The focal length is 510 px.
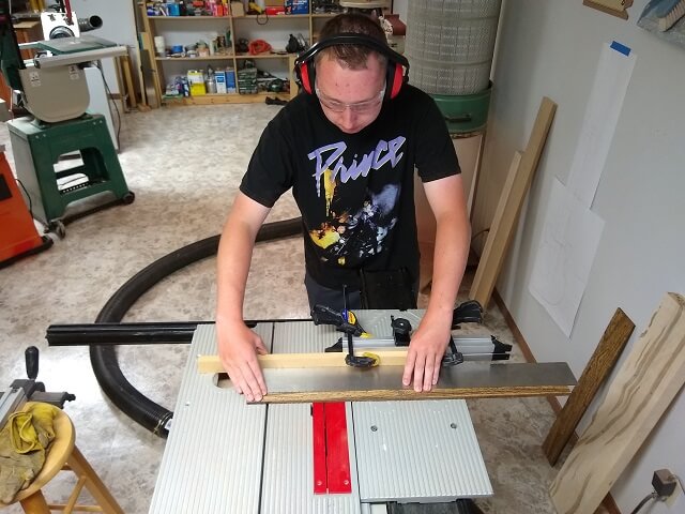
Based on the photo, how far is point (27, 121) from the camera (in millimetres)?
3135

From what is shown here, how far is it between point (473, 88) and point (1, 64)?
2.52 metres

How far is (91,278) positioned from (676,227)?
2730mm

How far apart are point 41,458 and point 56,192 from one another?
2460 millimetres

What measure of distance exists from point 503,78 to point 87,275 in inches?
96.2

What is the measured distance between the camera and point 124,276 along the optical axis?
2852 mm

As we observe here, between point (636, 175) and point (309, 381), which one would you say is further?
point (636, 175)

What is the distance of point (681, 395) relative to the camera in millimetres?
1332

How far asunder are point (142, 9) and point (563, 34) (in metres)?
4.36

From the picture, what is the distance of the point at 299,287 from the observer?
2801mm

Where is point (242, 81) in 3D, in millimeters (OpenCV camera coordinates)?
(-1043, -1825, 5297)

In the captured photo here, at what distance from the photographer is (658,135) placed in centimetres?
141

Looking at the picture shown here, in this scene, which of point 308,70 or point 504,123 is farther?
point 504,123

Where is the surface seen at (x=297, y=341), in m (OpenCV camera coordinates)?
(-0.10, 0.19, 1.14)

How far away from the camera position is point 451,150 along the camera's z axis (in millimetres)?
1176

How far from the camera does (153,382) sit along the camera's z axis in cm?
221

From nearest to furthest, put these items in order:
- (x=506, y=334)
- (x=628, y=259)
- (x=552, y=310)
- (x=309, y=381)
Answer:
(x=309, y=381) < (x=628, y=259) < (x=552, y=310) < (x=506, y=334)

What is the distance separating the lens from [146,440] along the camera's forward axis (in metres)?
1.97

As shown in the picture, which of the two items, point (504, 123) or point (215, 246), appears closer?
point (504, 123)

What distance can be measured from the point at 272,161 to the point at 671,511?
1.42 m

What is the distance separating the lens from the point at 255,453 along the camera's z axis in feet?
2.98

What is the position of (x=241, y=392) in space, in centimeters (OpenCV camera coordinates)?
(-19, 26, 97)

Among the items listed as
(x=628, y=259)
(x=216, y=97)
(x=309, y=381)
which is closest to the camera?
(x=309, y=381)
